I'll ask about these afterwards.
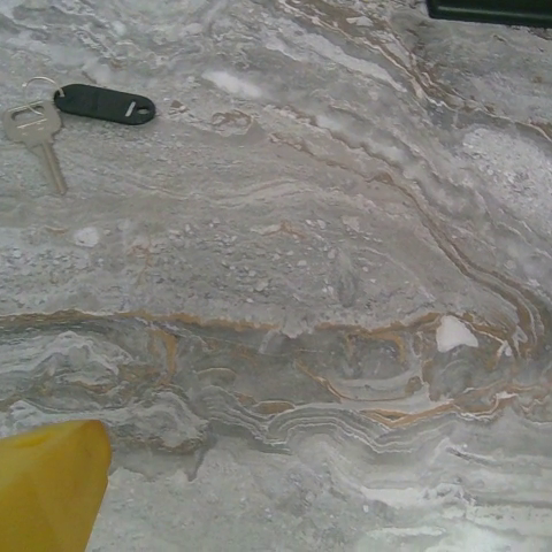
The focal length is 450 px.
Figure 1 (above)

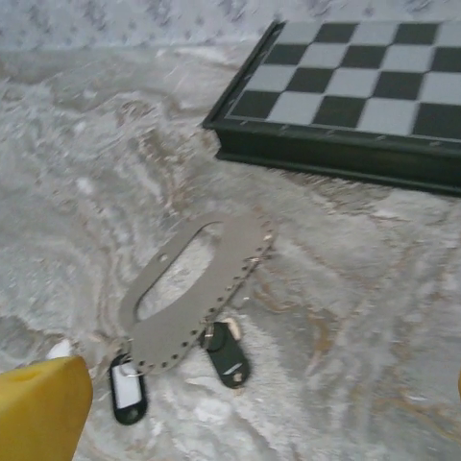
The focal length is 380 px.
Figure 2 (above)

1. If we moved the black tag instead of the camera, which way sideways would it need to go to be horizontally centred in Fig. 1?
right
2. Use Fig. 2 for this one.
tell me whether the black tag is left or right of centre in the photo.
left
